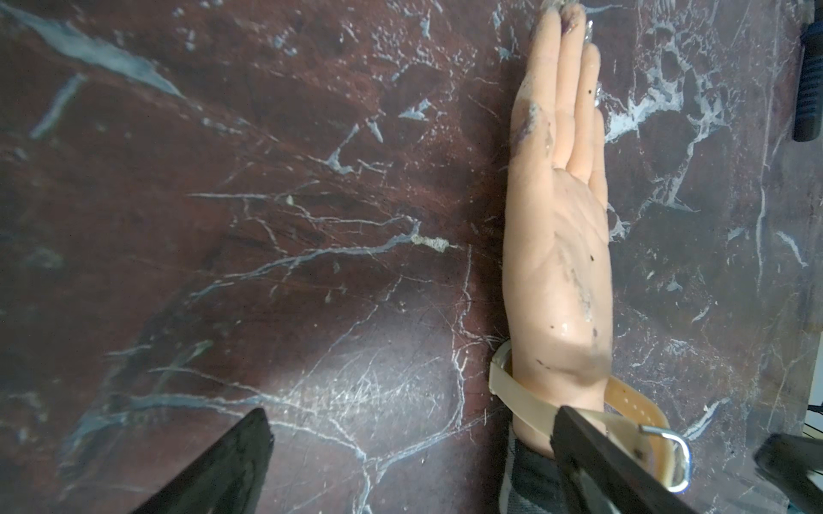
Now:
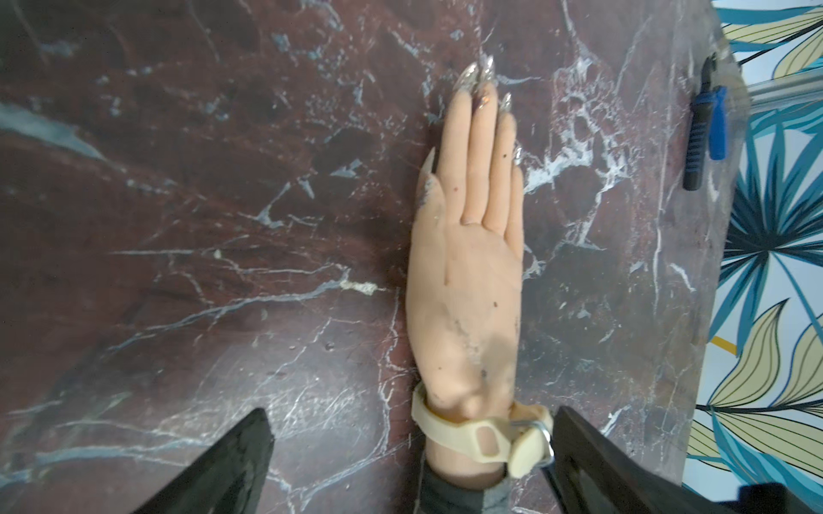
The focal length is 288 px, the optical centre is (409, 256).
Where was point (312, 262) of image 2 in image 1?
[382, 213]
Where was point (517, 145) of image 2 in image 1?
[598, 84]
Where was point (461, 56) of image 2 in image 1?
out of view
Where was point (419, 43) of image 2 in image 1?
out of view
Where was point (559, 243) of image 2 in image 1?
[646, 202]
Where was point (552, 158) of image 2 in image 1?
[636, 101]
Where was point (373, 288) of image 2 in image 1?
[445, 244]
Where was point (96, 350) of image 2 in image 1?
[180, 295]
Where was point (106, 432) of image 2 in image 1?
[191, 381]
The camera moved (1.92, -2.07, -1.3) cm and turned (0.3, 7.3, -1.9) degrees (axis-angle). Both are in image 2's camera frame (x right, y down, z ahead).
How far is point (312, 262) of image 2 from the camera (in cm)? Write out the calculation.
In image 1: (382, 213)
Lens distortion: small
Corrected for the turn = (382, 213) rotated by (-0.3, -7.3, 1.9) degrees = (346, 212)
Shift in y = 212 - 262 = -50 px
Pixels from centre = 212 - 256 = -44 px
Depth = (focal length * move down - pixels from centre * move ahead) / shift = (288 * (-2.07) - (-44) * (-1.3)) / (-50) = (-596.16 - 57.2) / (-50) = -653.36 / (-50) = 13.1 cm
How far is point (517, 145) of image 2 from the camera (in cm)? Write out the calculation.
In image 1: (598, 84)
Lens distortion: small, but non-square pixels can throw off triangulation
Estimated depth: about 20.6 cm
